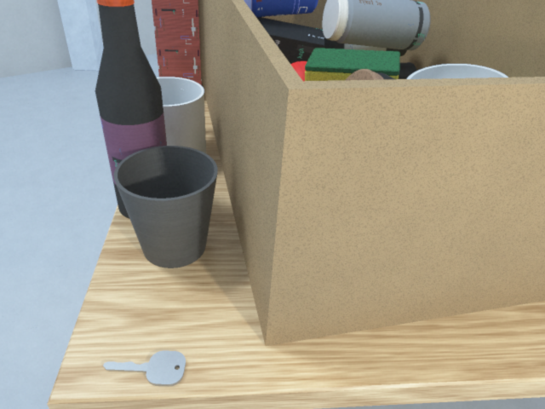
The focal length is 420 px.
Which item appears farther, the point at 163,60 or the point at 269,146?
the point at 163,60

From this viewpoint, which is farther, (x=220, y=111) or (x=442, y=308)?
(x=220, y=111)

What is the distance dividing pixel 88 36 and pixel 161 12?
7.522ft

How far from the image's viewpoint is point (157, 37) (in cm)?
64.5

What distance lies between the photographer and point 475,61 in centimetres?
62.4

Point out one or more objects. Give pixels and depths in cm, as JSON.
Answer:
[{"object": "key", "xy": [156, 368], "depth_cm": 31.9}, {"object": "jar", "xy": [377, 23], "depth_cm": 59.9}, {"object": "bottle", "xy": [126, 89], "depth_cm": 37.4}, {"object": "cup", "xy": [171, 219], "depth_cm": 35.8}]

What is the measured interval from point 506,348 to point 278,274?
0.719ft

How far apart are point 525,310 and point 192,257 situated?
0.321 metres

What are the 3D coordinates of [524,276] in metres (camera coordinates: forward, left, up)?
(0.369, -0.224, -0.064)

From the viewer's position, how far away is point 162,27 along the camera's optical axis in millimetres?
637

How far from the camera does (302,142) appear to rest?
23.2 cm

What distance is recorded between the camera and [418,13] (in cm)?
61.3

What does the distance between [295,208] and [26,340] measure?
3.832 ft

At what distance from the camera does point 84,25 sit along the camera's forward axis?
252.9cm

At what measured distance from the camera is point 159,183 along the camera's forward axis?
42.3cm

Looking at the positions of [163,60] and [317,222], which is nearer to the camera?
[317,222]

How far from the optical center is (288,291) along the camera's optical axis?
0.308m

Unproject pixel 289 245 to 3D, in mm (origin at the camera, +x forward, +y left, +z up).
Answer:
(279, -11, -28)
